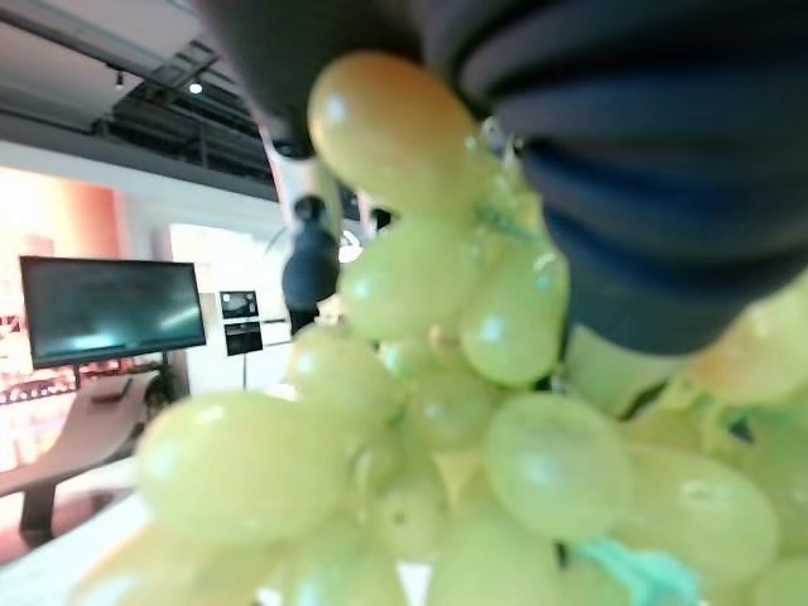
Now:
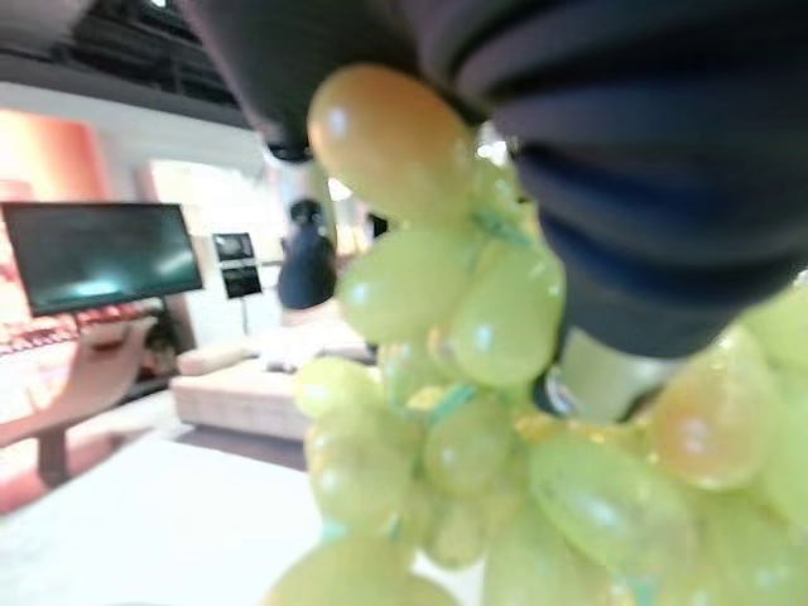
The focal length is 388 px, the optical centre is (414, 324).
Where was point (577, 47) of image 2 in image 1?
on the gripper
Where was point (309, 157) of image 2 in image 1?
on the gripper
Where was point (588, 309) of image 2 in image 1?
on the gripper
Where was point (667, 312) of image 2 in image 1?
on the gripper
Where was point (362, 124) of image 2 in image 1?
moved
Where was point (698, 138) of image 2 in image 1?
on the gripper
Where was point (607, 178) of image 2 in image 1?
on the gripper
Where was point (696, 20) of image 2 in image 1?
on the gripper
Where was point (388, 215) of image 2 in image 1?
on the gripper
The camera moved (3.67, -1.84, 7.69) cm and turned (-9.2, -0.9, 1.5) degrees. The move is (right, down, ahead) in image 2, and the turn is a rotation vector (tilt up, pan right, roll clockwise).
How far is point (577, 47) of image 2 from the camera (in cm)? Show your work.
Same point in image 1: it moves with the camera, so can't triangulate
Estimated depth ≈ 3.8 cm
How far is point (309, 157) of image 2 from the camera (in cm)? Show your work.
Same point in image 1: it moves with the camera, so can't triangulate
Estimated depth ≈ 9.2 cm
